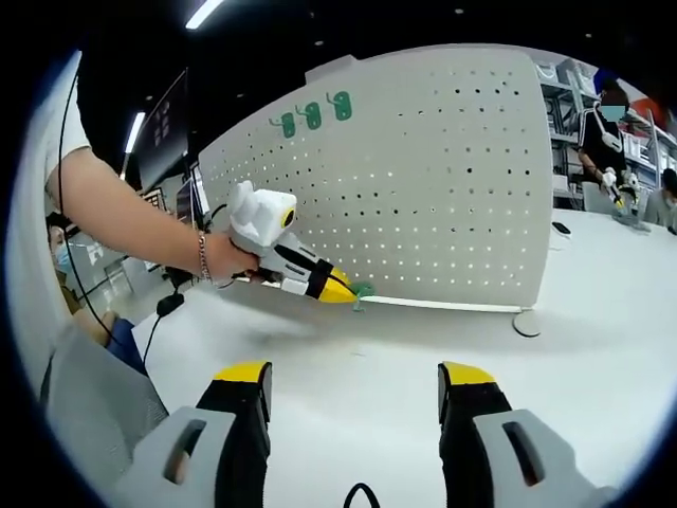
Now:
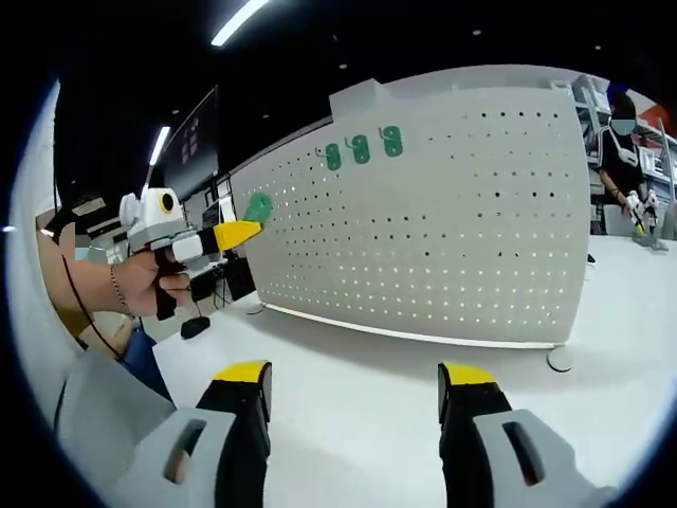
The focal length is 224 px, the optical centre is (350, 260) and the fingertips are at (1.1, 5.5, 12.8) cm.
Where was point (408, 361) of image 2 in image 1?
[376, 324]
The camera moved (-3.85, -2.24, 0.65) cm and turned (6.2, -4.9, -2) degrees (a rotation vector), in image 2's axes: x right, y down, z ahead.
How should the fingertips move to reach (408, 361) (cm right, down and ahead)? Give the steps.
Match in image 1: (376, 324)
Lens distortion: too large to triangulate
Depth by eye ≈ 31.1 cm
Right of the camera ≈ 8.9 cm
Down from the camera ≈ 15.5 cm
From the fingertips = (right, down, depth) − fingertips = (8.9, 15.5, 31.1) − (1.1, 5.5, 12.8) = (7.8, 10.0, 18.3) cm
Between the fingers? no
